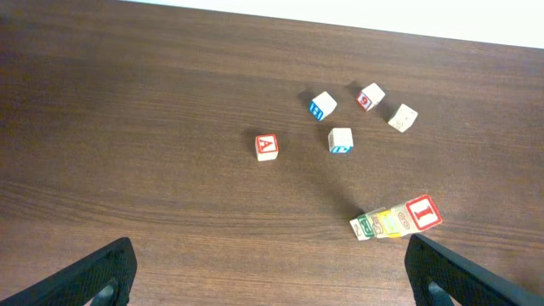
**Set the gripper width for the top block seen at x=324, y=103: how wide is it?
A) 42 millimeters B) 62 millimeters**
A

